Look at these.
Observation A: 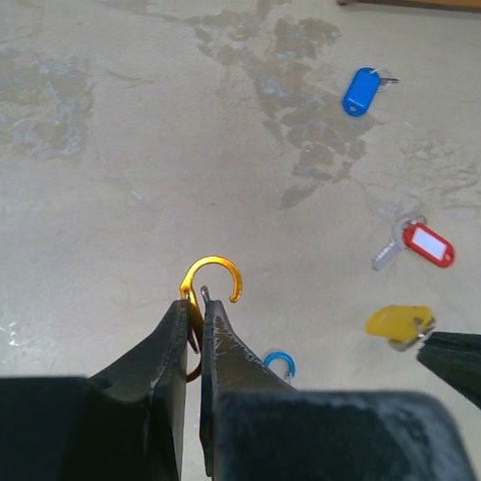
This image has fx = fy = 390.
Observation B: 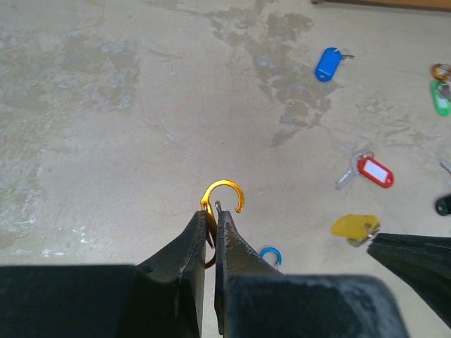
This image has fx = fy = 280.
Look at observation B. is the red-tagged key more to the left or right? right
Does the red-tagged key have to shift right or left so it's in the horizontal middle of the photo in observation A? left
